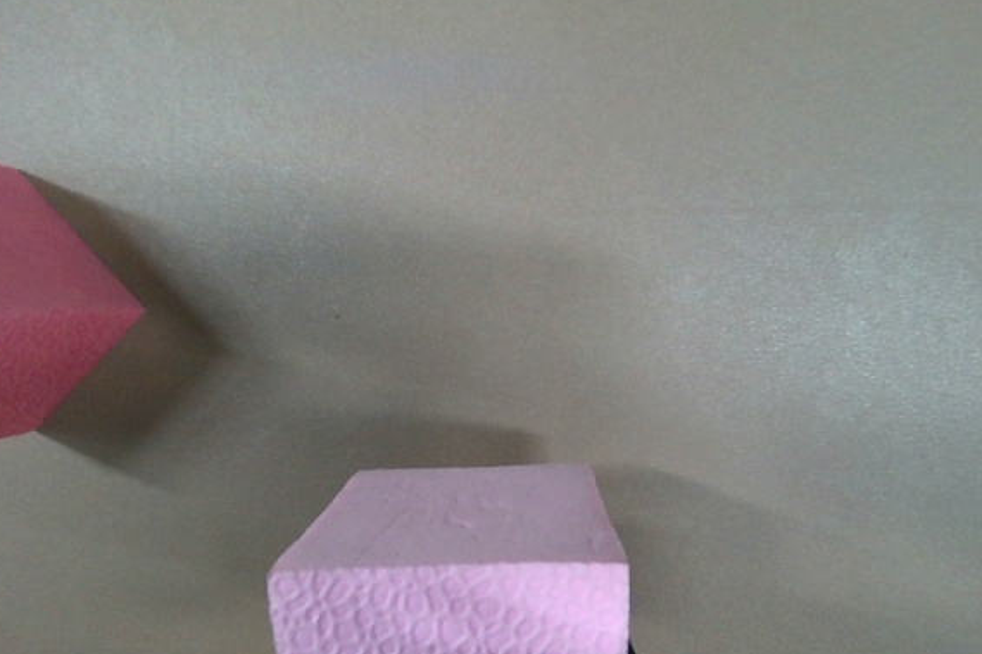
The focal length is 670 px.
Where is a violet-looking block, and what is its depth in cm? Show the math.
Position in the image: (449, 606)
Endpoints: (275, 634), (627, 634)
Span in the image = 627 - 275 = 352 px
Real span ≈ 5.9 cm
Depth = focal length * real span / span in the image = 670 * 5.9 / 352 = 11.2 cm
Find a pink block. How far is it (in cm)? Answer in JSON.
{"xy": [47, 311], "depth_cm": 17.0}
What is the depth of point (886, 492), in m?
0.191
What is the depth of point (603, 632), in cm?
11.1
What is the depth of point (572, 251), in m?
0.191
